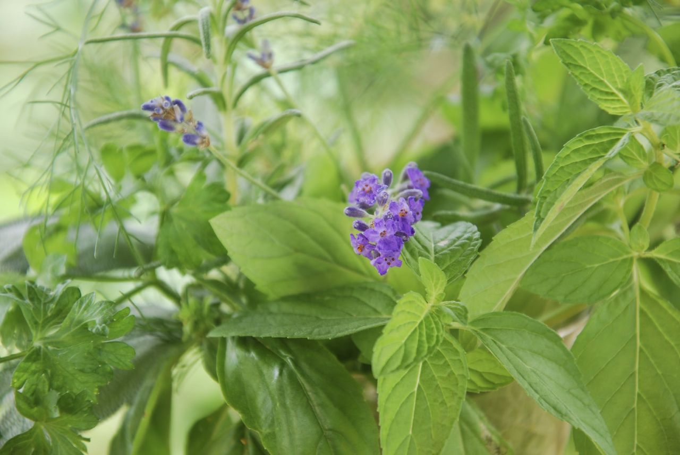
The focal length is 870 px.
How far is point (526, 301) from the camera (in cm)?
29.0
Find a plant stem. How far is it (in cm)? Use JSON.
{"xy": [244, 173], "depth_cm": 26.9}
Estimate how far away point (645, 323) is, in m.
0.25
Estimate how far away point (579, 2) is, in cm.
27.2
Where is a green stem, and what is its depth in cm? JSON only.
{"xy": [478, 191], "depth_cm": 27.2}
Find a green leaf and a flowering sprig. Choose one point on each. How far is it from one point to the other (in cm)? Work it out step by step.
Green leaf: pixel (315, 314), depth: about 25.7 cm
Flowering sprig: pixel (387, 214), depth: about 23.6 cm
Gap across the image: about 3.5 cm
Depth gap = 25.7 - 23.6 = 2.1 cm
Total distance = sqrt(gap across the image^2 + depth gap^2) = sqrt(3.5^2 + 2.1^2) = 4.1 cm
